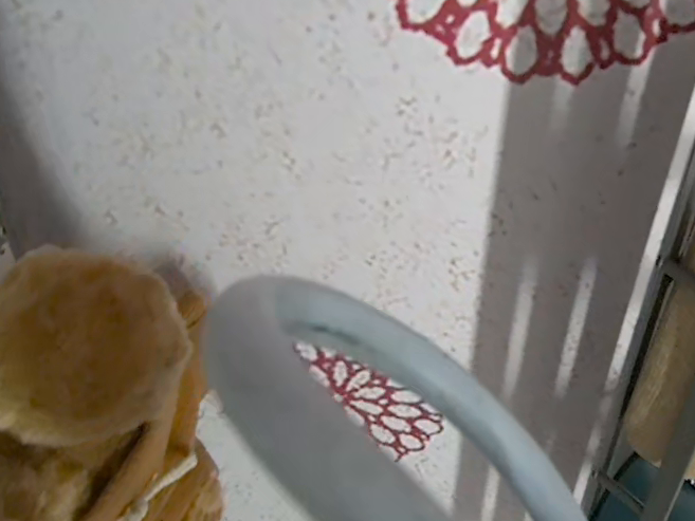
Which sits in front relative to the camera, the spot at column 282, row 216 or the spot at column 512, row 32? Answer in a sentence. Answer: Pretty sure it's the spot at column 512, row 32.
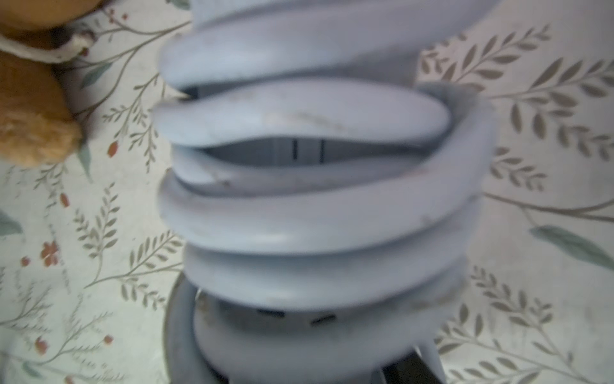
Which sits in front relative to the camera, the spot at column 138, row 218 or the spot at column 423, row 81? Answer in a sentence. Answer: Pretty sure it's the spot at column 423, row 81.
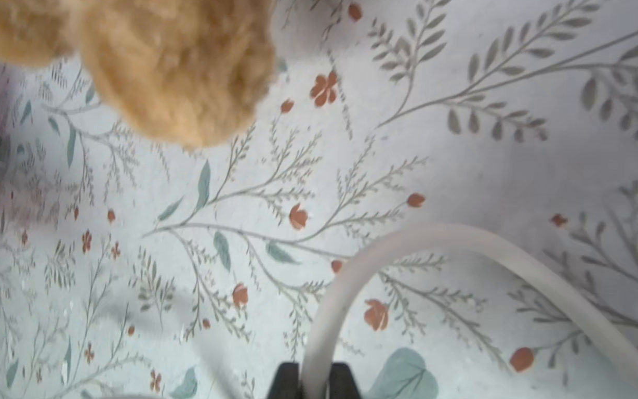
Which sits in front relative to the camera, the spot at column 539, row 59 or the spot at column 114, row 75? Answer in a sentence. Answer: Pretty sure it's the spot at column 114, row 75.
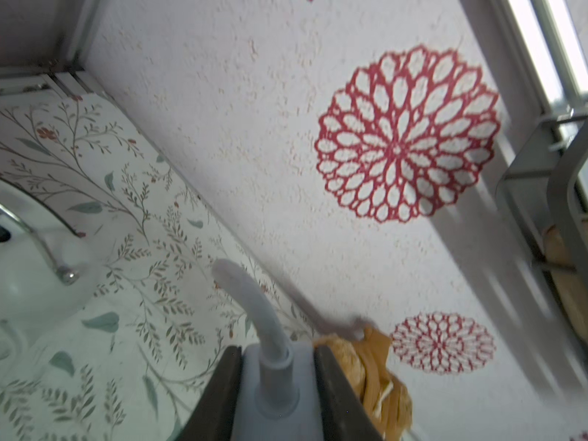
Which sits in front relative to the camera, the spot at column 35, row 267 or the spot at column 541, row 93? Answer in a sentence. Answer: Pretty sure it's the spot at column 35, row 267.
